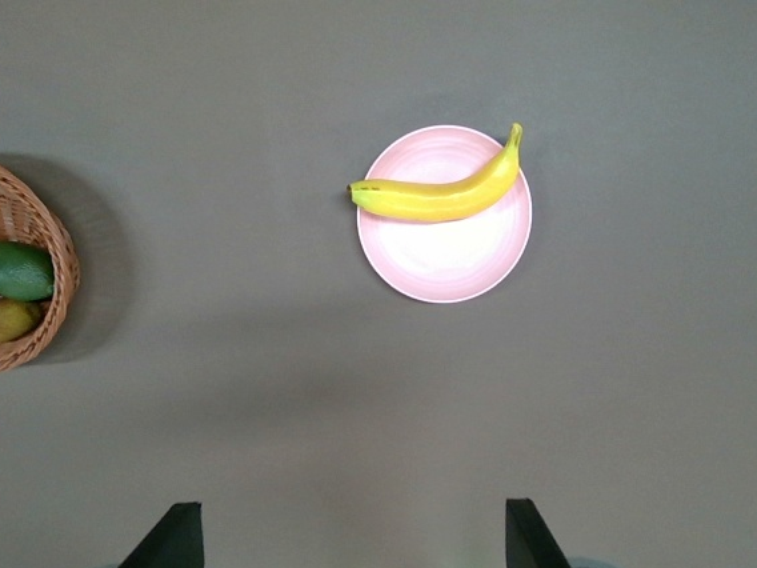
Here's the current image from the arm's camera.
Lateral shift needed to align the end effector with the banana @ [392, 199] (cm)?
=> Best guess: 1.9 cm to the right.
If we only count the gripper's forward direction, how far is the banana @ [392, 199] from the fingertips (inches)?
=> Estimated 16.0 in.
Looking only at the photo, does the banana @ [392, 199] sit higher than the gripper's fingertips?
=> Yes.
